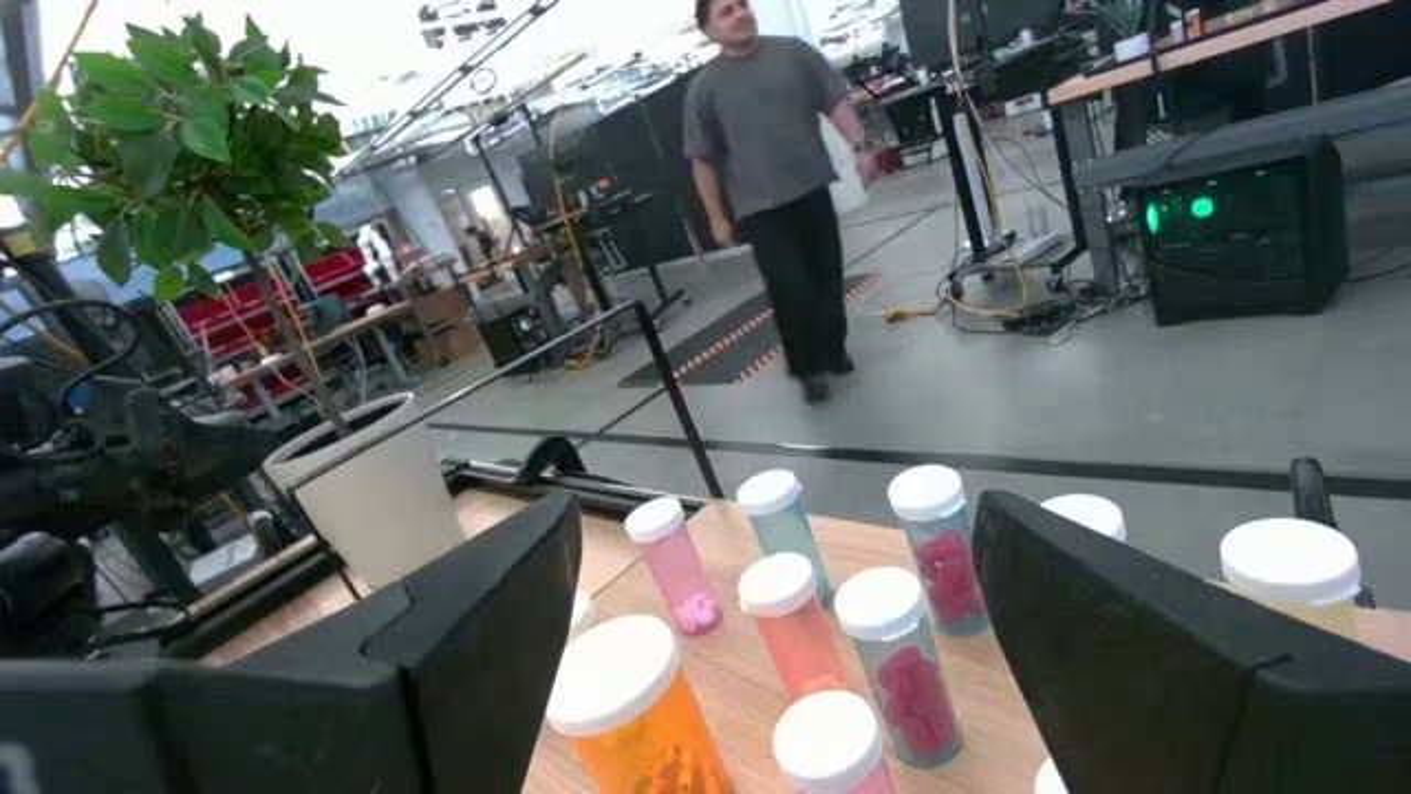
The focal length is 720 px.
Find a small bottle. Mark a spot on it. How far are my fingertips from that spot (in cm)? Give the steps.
Where the fingertips would meet: at (786, 525), depth ≈ 10.9 cm
Small bottle: at (658, 532), depth ≈ 31.5 cm
Forward = object depth − fingertip depth = 31.5 − 10.9 = 20.6 cm
Right of the fingertips ≈ -3.6 cm
Down from the fingertips ≈ 3.9 cm
Distance = √(forward² + right² + down²) = √(20.6² + (-3.6)² + 3.9²) = 21.3 cm
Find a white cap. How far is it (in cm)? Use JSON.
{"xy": [1286, 559], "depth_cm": 16.8}
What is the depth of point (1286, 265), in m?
2.144
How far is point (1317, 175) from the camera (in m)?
2.039
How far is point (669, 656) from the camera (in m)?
0.220
